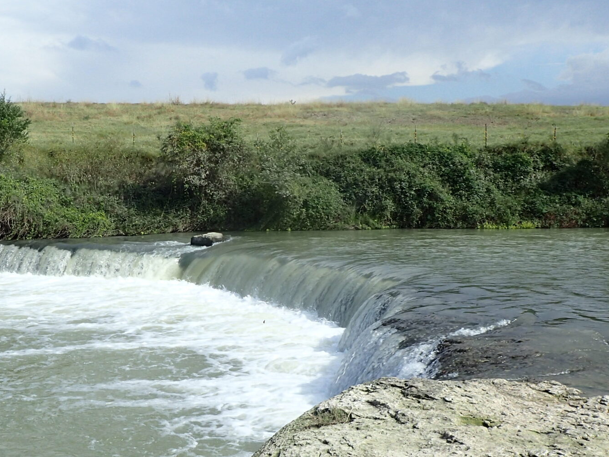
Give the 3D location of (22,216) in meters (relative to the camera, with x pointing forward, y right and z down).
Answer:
(22.75, -9.13, -0.40)

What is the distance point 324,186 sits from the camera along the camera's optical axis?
27185 mm

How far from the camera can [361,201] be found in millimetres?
27698

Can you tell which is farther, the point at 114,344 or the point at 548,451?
the point at 114,344

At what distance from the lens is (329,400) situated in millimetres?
4922

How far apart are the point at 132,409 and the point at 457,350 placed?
11.1 feet

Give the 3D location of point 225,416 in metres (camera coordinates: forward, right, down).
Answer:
(7.31, -0.81, 1.93)

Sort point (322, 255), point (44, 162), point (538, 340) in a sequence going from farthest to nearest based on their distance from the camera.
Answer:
point (44, 162) > point (322, 255) > point (538, 340)

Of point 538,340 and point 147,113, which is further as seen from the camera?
point 147,113

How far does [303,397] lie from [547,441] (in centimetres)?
421

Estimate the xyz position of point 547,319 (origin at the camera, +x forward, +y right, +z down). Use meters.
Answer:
(9.20, 2.92, 1.12)

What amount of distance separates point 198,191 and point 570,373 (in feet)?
69.1

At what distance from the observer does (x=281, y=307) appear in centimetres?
1361

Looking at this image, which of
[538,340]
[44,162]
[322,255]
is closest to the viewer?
[538,340]

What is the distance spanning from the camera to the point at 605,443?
13.8ft

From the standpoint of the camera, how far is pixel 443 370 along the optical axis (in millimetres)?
6794

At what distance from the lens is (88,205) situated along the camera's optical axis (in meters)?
25.2

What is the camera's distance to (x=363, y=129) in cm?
3694

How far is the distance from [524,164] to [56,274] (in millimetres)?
18761

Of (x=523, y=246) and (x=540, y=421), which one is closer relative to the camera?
(x=540, y=421)

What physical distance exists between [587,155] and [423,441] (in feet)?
91.2

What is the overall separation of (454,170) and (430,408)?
24.9 m

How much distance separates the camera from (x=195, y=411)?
7437 mm
